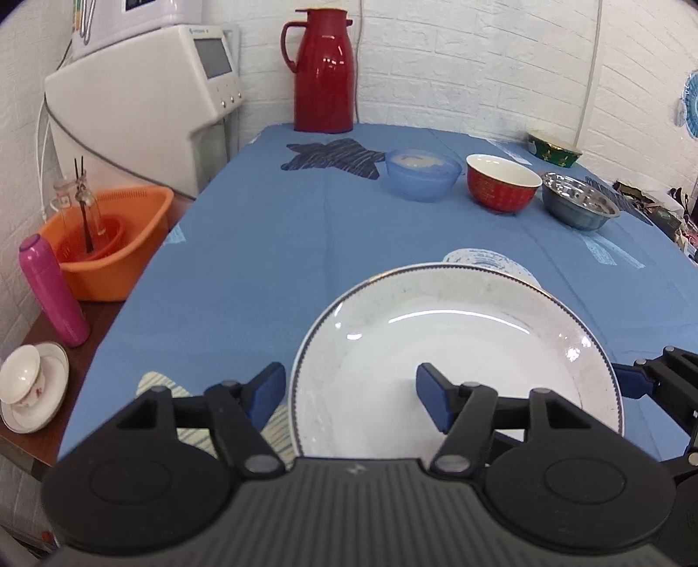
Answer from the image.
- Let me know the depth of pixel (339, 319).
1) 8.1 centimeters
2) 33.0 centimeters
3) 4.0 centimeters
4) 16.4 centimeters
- 4
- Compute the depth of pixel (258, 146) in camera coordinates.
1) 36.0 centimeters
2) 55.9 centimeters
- 2
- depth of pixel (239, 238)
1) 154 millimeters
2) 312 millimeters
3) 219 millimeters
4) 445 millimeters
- 2
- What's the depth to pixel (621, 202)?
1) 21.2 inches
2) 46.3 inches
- 1
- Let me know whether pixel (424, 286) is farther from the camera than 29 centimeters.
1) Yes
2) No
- 2
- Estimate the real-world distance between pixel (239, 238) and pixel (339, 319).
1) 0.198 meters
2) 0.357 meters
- 1
